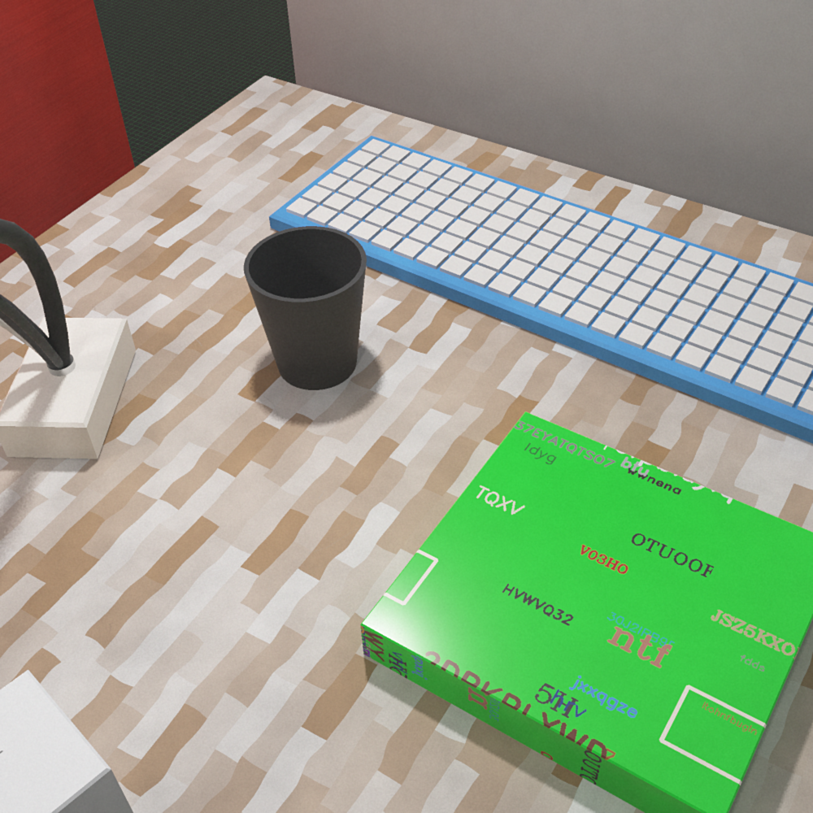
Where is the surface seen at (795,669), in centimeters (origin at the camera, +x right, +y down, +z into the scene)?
(18.9, 12.8, 50.3)

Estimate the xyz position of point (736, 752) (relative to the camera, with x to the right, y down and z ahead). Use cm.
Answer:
(14.2, 14.8, 44.5)

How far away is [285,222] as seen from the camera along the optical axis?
0.753m

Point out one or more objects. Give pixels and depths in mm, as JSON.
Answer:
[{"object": "cup", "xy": [310, 324], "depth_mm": 599}]

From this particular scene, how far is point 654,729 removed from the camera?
1.486ft

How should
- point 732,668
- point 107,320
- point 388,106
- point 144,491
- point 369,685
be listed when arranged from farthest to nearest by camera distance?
point 388,106 → point 107,320 → point 144,491 → point 369,685 → point 732,668

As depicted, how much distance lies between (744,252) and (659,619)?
34.1 centimetres

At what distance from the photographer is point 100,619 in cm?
53.4

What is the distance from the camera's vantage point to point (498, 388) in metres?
0.645

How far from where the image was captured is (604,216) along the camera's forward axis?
73.9 centimetres

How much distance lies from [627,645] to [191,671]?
0.212m

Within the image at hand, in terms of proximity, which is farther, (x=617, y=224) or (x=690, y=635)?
(x=617, y=224)

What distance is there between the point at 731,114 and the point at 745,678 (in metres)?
0.472

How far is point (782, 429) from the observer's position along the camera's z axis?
23.97 inches

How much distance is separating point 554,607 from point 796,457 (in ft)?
0.641

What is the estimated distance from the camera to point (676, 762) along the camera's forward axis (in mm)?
442

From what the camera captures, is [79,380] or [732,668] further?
[79,380]

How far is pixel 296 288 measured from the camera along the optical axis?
2.147 feet
